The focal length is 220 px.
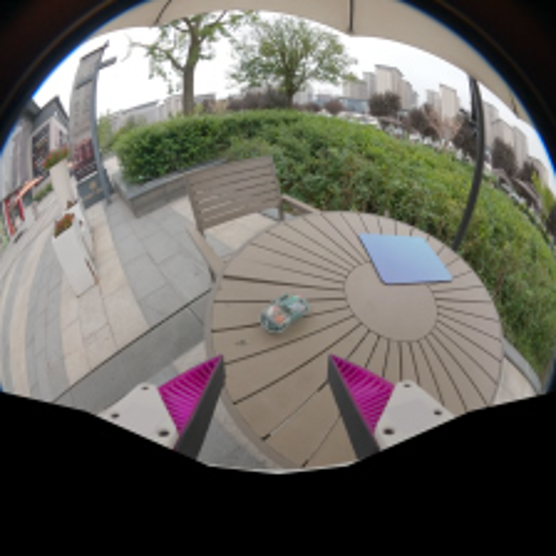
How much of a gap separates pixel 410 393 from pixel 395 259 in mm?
527

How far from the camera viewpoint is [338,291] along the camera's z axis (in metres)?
0.46

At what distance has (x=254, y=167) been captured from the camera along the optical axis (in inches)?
39.92

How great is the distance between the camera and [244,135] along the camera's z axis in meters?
3.12

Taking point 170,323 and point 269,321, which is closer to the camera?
point 269,321

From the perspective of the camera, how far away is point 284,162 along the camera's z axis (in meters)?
2.27

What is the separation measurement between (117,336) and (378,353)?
1567 mm

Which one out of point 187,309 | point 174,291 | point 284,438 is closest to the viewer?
point 284,438

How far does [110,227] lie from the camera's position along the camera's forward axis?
2354mm

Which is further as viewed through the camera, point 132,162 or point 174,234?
point 132,162

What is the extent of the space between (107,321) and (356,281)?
66.89 inches

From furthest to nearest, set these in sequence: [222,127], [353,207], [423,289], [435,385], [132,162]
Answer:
[222,127]
[132,162]
[353,207]
[423,289]
[435,385]

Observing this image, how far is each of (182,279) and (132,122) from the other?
16.087 ft

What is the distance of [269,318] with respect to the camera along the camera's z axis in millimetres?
379

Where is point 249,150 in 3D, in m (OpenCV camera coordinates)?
(-0.364, -1.602, 2.389)

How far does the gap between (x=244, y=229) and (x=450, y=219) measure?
1.91 metres

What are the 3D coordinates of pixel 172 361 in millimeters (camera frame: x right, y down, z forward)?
(-621, 493, 1099)

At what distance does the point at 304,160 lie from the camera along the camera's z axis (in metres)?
2.23

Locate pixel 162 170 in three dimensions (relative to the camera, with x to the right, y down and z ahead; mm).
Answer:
(-1700, -1575, 2569)

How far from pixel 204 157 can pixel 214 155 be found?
18.1cm

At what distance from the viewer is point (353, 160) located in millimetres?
1801

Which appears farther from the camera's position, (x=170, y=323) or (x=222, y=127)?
(x=222, y=127)

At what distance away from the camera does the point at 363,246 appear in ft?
1.90
